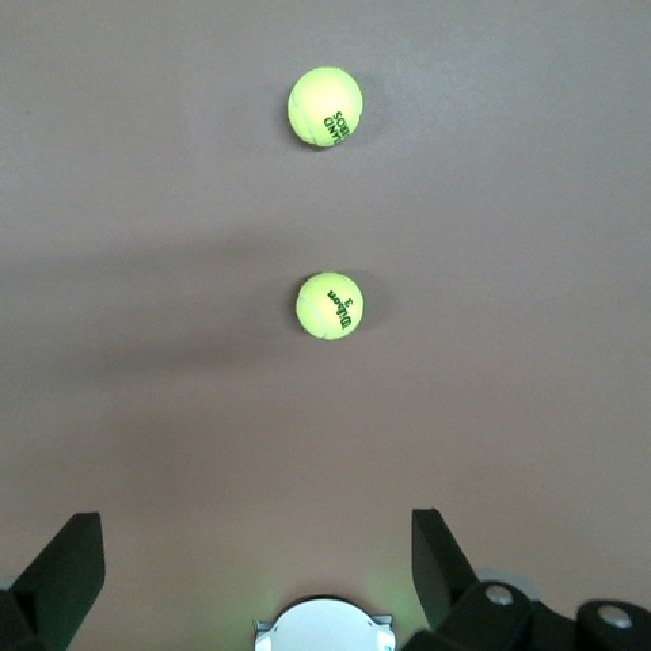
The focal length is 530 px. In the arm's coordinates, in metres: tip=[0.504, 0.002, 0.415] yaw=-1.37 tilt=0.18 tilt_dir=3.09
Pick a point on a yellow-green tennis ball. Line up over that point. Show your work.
Yellow-green tennis ball: pixel (326, 105)
Where the gripper would land: (294, 272)
Error right in the image ≈ 0.031 m
Error up in the image ≈ 0.159 m
Image right, in the arm's axes = (cos(yaw), sin(yaw)) = (cos(-1.37), sin(-1.37)) = (0.199, -0.980)
Image up, in the arm's axes = (-sin(yaw), cos(yaw)) = (0.980, 0.199)
Move = error right * image right + error up * image up = 0.031 * (0.199, -0.980) + 0.159 * (0.980, 0.199) = (0.162, 0.001) m
Target = tip + move = (0.504, 0.002) + (0.162, 0.001) = (0.666, 0.003) m
Distance to move = sqrt(0.162^2 + 0.001^2) = 0.162 m
Lined up before moving (within 0.02 m)? 0.162 >= 0.02, so no
